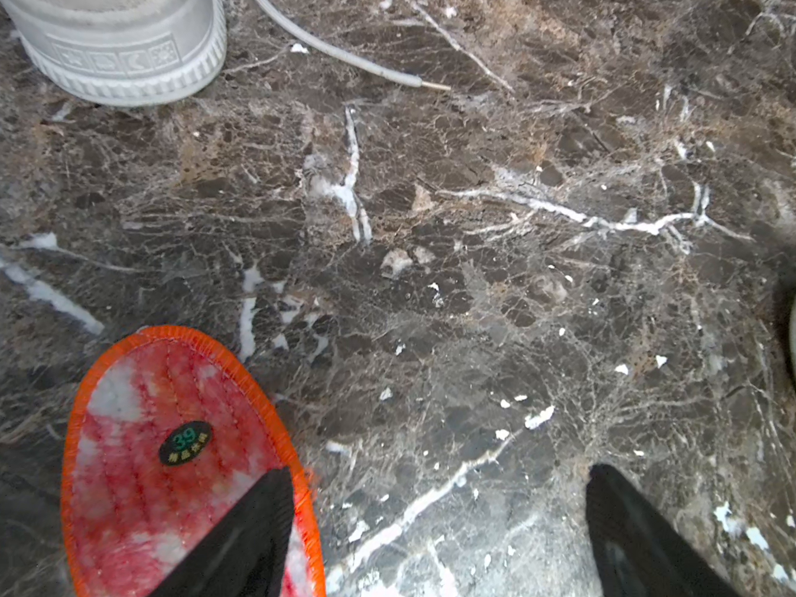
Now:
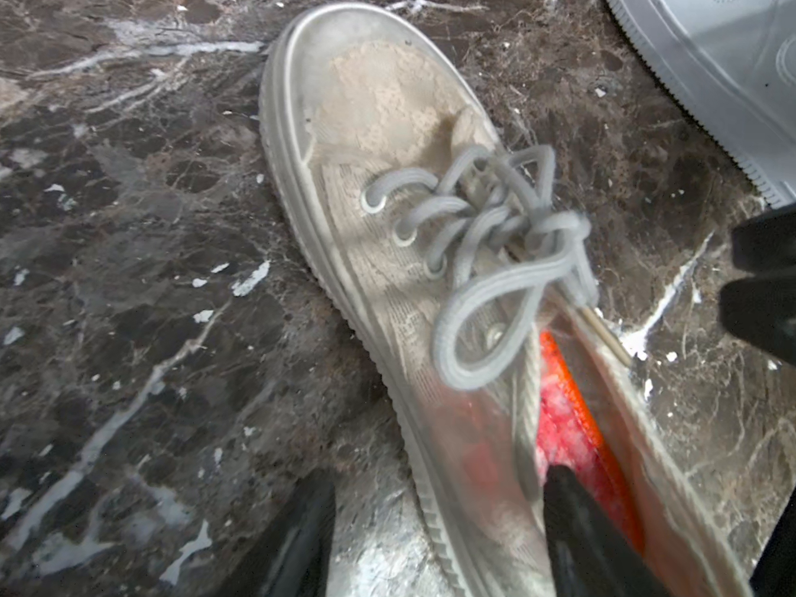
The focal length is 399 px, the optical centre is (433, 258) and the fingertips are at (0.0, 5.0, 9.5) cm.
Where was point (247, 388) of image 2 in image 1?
[517, 512]
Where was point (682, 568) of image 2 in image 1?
out of view
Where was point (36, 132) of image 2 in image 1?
[432, 237]
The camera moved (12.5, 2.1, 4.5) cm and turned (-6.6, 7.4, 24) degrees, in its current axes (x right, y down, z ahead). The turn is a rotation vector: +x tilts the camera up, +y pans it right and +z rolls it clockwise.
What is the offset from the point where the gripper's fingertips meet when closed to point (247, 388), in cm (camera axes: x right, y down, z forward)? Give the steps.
In image 1: (517, 512)
Lens distortion: small
Without the rotation = (517, 512) rotated by (6.6, -7.4, -24) degrees = (541, 406)
Parallax in x = 541 - 247 = 294 px
Pixels from centre = 541 - 433 = 108 px
Depth = (focal length * move right - pixels from centre * move ahead) / parallax = (399 * 12.5 - 108 * 4.5) / 294 = (4987.5 - 486) / 294 = 4501.5 / 294 = 15.3 cm
Right of the camera ≈ -7.1 cm
Down from the camera ≈ 4.7 cm
From the fingertips = (right, down, depth) - fingertips = (-7.1, 4.7, 15.3) - (0.0, 5.0, 9.5) = (-7.1, -0.3, 5.8) cm
Between the fingers? no
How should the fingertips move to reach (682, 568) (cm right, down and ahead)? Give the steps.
In image 1: out of view, so can't triangulate
Depth by eye ≈ 11.3 cm
Right of the camera ≈ 7.1 cm
Down from the camera ≈ 8.3 cm
From the fingertips = (right, down, depth) - fingertips = (7.1, 8.3, 11.3) - (0.0, 5.0, 9.5) = (7.1, 3.3, 1.8) cm
Between the fingers? no
